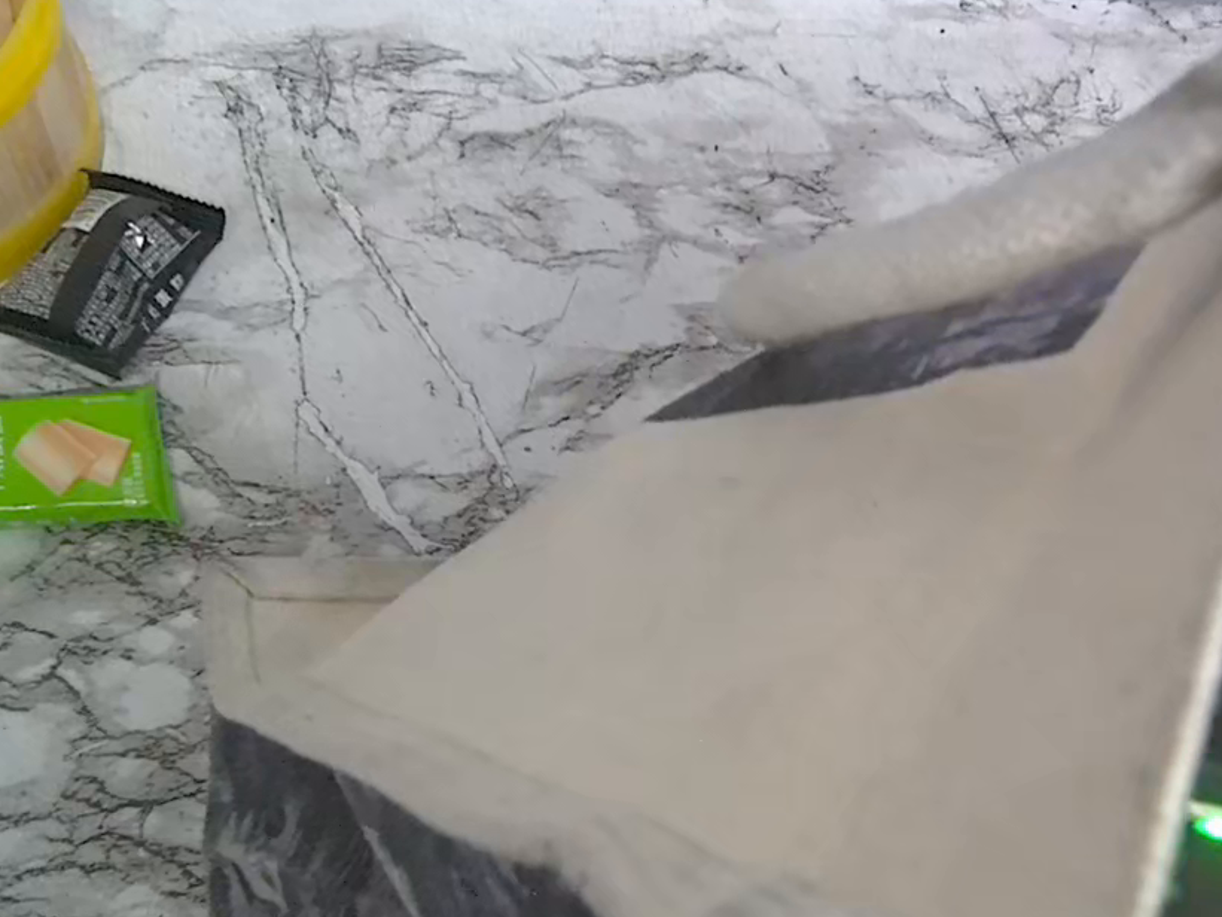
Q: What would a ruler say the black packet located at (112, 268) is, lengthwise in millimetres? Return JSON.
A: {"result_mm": 69}
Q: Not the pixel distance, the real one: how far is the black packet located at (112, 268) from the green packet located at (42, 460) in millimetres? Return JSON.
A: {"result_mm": 70}
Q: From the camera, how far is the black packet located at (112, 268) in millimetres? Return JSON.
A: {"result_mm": 344}
